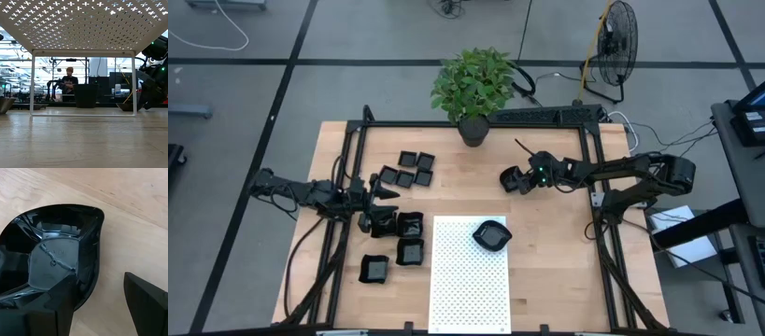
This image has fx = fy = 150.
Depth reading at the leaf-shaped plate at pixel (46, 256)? About 11.7 centimeters.
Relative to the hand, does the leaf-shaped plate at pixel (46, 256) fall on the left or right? Left, I think.
